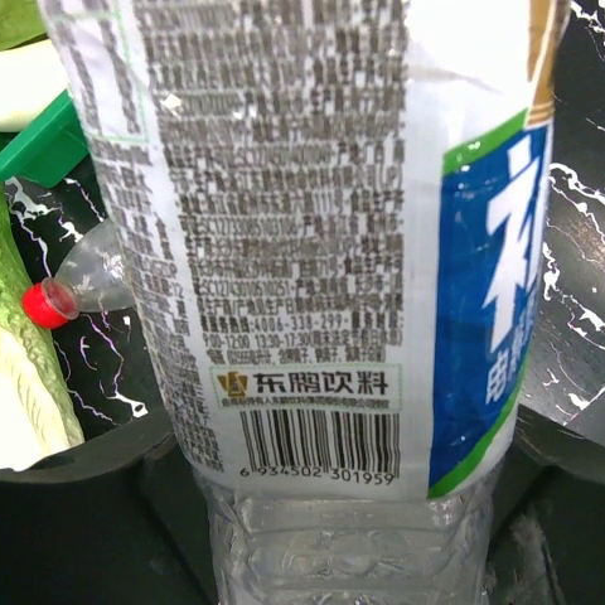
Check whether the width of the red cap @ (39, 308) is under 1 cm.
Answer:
No
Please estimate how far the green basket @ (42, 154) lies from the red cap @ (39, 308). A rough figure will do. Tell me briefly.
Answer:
About 11 cm apart.
